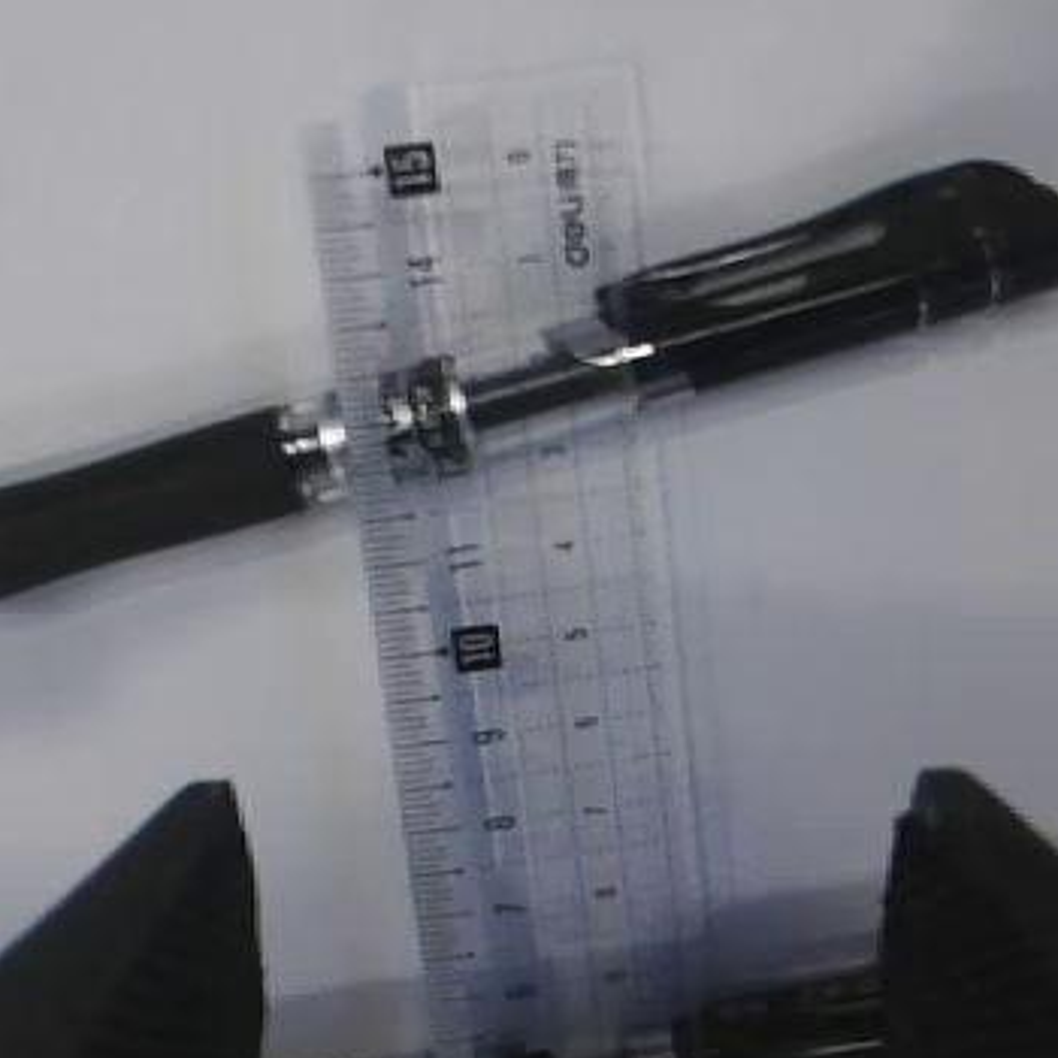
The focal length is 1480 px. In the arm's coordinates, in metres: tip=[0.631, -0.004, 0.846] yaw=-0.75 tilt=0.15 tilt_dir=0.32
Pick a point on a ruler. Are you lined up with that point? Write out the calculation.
Ruler: at (476, 204)
Going straight down, the gripper lands at: (526, 608)
Offset right in the picture ≈ -0.005 m
Offset up in the picture ≈ 0.045 m
Picture right, in the arm's axes = (cos(yaw), sin(yaw)) = (cos(-0.75), sin(-0.75)) = (0.732, -0.682)
Picture up, in the arm's axes = (-sin(yaw), cos(yaw)) = (0.682, 0.732)
Move = offset right × picture right + offset up × picture up = -0.005 × (0.732, -0.682) + 0.045 × (0.682, 0.732) = (0.027, 0.036) m
Target = tip + move = (0.631, -0.004) + (0.027, 0.036) = (0.658, 0.032) m
Distance to move = √(0.027² + 0.036²) = 0.045 m
Lined up (within 0.02 m)? 0.045 ≥ 0.02, so no
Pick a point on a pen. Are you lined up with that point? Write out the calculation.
Pen: at (959, 240)
Going straight down, the gripper lands at: (526, 608)
Offset right in the picture ≈ 0.045 m
Offset up in the picture ≈ 0.041 m
Picture right, in the arm's axes = (cos(yaw), sin(yaw)) = (cos(-0.75), sin(-0.75)) = (0.732, -0.682)
Picture up, in the arm's axes = (-sin(yaw), cos(yaw)) = (0.682, 0.732)
Move = offset right × picture right + offset up × picture up = 0.045 × (0.732, -0.682) + 0.041 × (0.682, 0.732) = (0.061, -0.001) m
Target = tip + move = (0.631, -0.004) + (0.061, -0.001) = (0.692, -0.005) m
Distance to move = √(0.061² + (-0.001)²) = 0.061 m
Lined up (within 0.02 m)? 0.061 ≥ 0.02, so no
